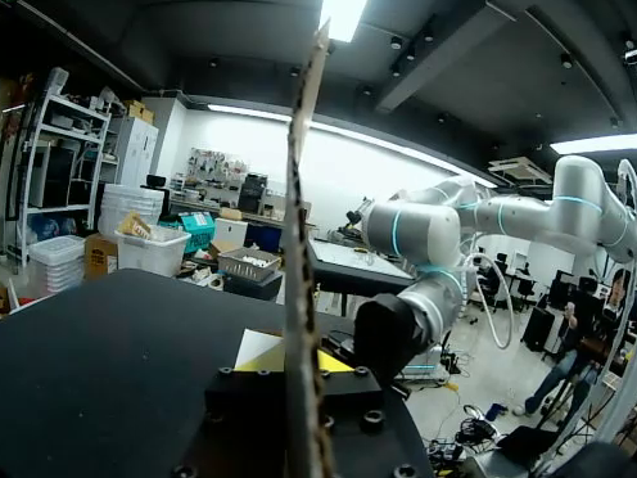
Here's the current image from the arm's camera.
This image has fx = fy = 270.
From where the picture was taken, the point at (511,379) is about 1.89 metres away.
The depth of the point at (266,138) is 4.85 metres.
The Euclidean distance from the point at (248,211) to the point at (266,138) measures 1.52 metres.
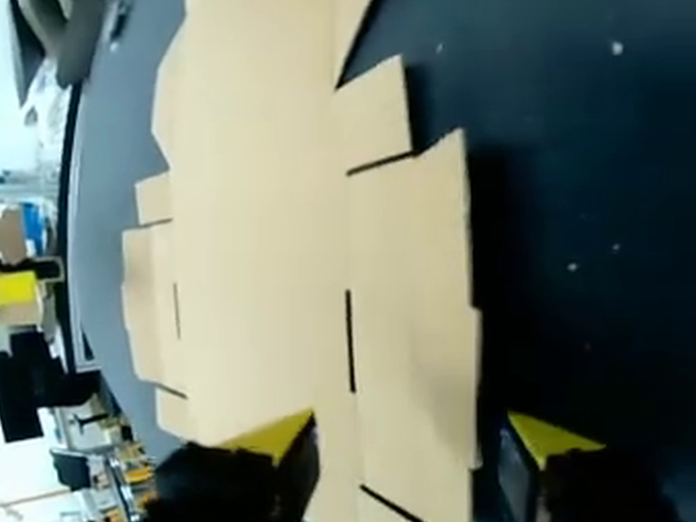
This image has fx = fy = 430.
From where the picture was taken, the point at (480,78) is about 0.13 metres away.
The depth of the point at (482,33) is 0.13 metres.
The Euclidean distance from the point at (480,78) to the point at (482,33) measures 0.02 metres.
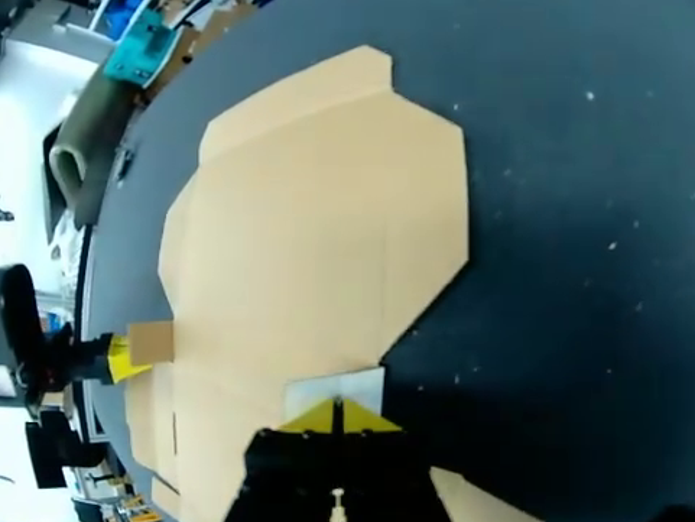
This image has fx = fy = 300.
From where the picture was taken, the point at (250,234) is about 0.18 metres away.
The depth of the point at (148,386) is 0.23 metres.
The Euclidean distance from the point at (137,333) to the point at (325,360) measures 0.17 metres.
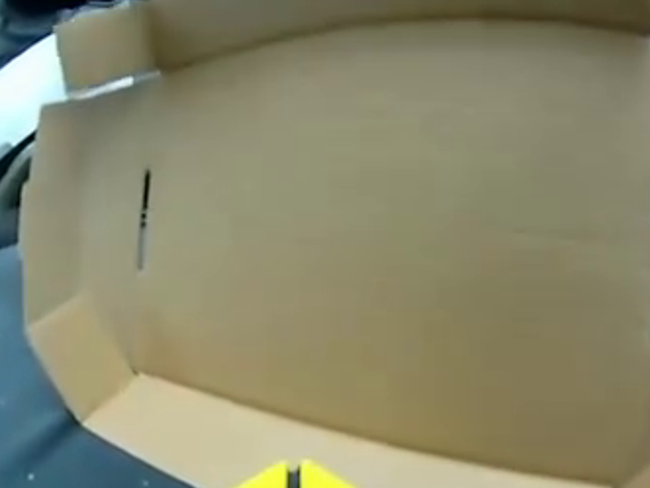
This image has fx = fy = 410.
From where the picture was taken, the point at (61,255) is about 0.17 metres away.
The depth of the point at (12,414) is 0.13 metres.
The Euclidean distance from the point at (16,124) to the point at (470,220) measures 3.41 metres.
